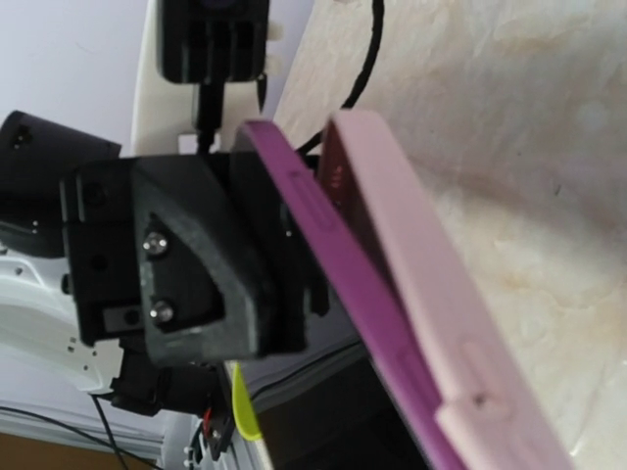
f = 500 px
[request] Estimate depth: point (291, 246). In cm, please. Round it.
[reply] 9 cm.
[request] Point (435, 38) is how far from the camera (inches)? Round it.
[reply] 14 in.
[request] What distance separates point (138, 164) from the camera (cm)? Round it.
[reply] 14 cm.
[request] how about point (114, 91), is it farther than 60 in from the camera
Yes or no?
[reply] No.
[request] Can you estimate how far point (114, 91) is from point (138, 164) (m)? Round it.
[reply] 0.62 m.
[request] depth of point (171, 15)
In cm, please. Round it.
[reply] 14 cm.
